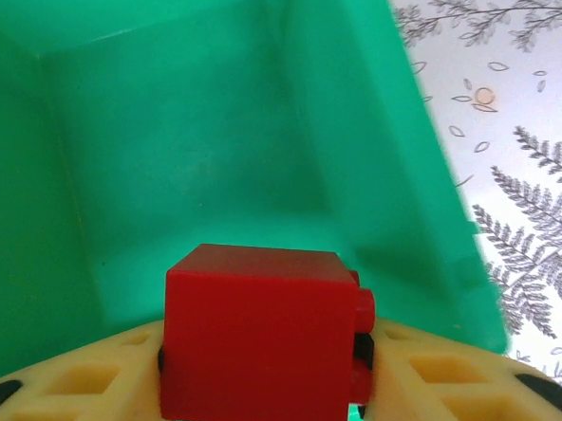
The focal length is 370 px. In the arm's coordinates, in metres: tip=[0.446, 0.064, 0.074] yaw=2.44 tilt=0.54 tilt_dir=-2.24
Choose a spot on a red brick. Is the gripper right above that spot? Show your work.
Red brick: pixel (258, 333)
Spot straight below the gripper: (265, 336)
Error right in the picture ≈ -0.001 m
Error up in the picture ≈ 0.006 m
Picture right, in the arm's axes = (cos(yaw), sin(yaw)) = (cos(2.44), sin(2.44)) = (-0.764, 0.645)
Picture up, in the arm's axes = (-sin(yaw), cos(yaw)) = (-0.645, -0.764)
Move = error right × picture right + error up × picture up = -0.001 × (-0.764, 0.645) + 0.006 × (-0.645, -0.764) = (-0.003, -0.005) m
Target = tip + move = (0.446, 0.064) + (-0.003, -0.005) = (0.443, 0.059) m
Distance to move = √((-0.003)² + (-0.005)²) = 0.006 m
Lined up (within 0.02 m)? 0.006 < 0.02, so yes
